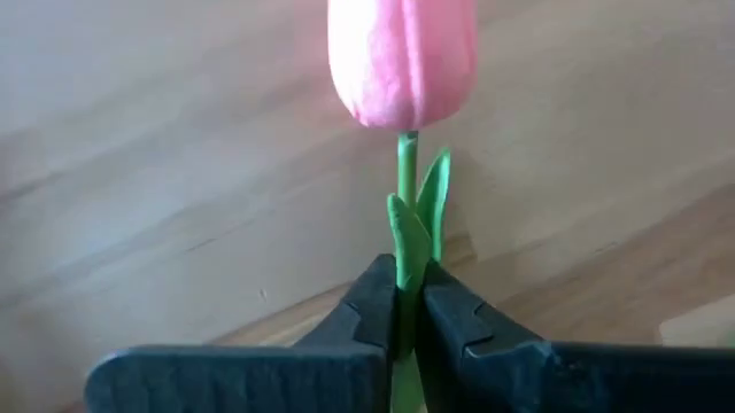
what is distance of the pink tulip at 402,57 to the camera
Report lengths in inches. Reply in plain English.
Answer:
Along the camera's viewing axis, the pink tulip at 402,57 is 2.8 in out.
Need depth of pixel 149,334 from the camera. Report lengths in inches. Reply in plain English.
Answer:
The depth of pixel 149,334 is 4.5 in.
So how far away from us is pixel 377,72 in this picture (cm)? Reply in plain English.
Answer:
Pixel 377,72 has a depth from the camera of 7.3 cm.
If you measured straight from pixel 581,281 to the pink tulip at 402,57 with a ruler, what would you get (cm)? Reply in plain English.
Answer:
In the real scene, pixel 581,281 and the pink tulip at 402,57 are separated by 9.5 cm, point to point.
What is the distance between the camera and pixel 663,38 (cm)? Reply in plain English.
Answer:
Pixel 663,38 appears at a camera distance of 10.7 cm.
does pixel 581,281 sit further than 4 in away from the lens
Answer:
Yes
